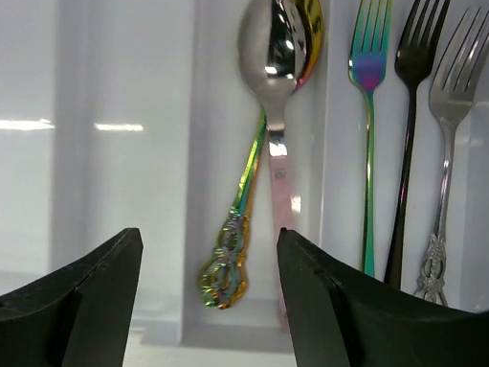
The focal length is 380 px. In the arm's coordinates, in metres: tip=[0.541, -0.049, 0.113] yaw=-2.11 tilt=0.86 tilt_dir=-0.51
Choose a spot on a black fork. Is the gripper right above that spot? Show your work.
Black fork: pixel (417, 46)
Where the gripper would land: (215, 216)
Offset right in the picture ≈ 0.130 m
Offset up in the picture ≈ 0.107 m
Picture right, in the arm's axes = (cos(yaw), sin(yaw)) = (cos(-2.11), sin(-2.11)) = (-0.513, -0.858)
Picture up, in the arm's axes = (-sin(yaw), cos(yaw)) = (0.858, -0.513)
Move = offset right * picture right + offset up * picture up = 0.130 * (-0.513, -0.858) + 0.107 * (0.858, -0.513) = (0.025, -0.166) m
New position = tip + move = (0.541, -0.049) + (0.025, -0.166) = (0.566, -0.215) m
Length of the move = sqrt(0.025^2 + (-0.166)^2) = 0.168 m
Lined up (within 0.02 m)? 0.168 >= 0.02, so no
